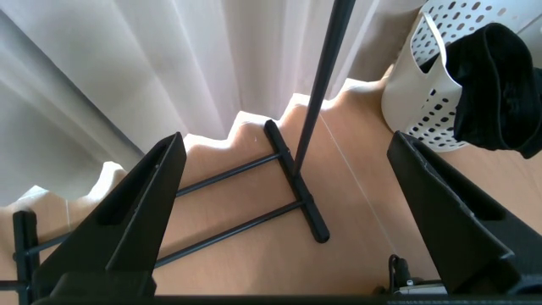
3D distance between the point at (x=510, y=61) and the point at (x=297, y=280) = 69.5 cm
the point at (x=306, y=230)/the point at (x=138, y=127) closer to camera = the point at (x=138, y=127)
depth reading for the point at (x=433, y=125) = 74.8 cm
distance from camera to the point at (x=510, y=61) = 56.6 cm
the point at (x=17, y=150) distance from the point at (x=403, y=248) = 95.7 cm
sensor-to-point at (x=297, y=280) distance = 73.4 cm
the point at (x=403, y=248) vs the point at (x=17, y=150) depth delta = 20.6 cm
